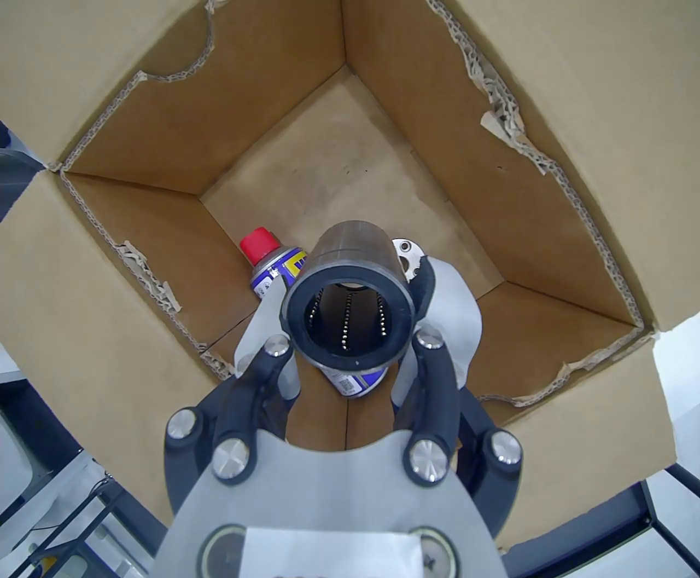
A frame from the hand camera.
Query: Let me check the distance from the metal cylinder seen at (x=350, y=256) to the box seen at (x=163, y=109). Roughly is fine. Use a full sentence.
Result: The distance from the metal cylinder seen at (x=350, y=256) to the box seen at (x=163, y=109) is 0.18 m.
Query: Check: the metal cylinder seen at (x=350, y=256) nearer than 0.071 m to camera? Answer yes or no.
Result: no
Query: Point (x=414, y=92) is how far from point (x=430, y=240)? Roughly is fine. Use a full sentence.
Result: Point (x=430, y=240) and point (x=414, y=92) are 0.15 m apart.
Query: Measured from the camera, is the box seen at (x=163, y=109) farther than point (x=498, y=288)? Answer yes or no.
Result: no
